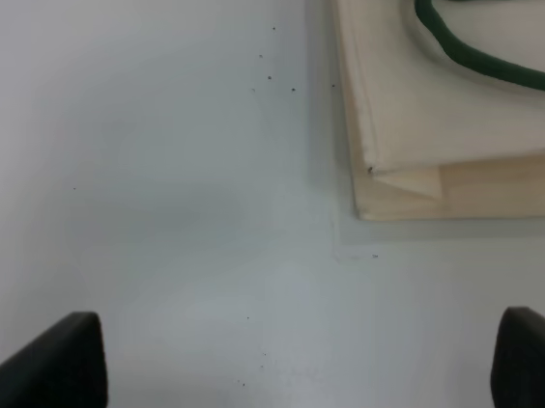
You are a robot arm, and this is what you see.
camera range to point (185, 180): 42.1 cm
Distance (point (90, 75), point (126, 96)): 3.9 cm
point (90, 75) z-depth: 47.6 cm
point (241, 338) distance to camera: 35.9 cm
